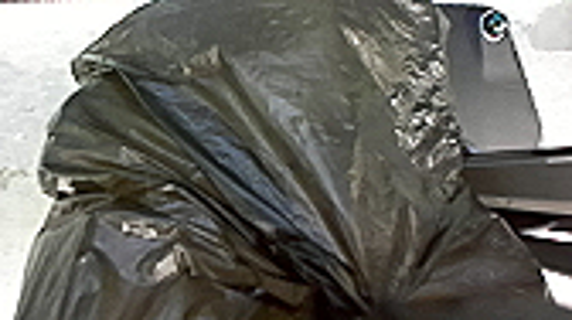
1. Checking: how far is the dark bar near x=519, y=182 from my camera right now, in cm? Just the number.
18.9
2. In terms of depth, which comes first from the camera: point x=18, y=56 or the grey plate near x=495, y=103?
grey plate near x=495, y=103
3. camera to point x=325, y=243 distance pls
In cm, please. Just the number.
12.4
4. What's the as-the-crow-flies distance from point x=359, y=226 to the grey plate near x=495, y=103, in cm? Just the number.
55.3
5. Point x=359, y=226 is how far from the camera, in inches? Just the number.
4.9
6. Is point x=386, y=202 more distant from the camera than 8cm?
Yes.
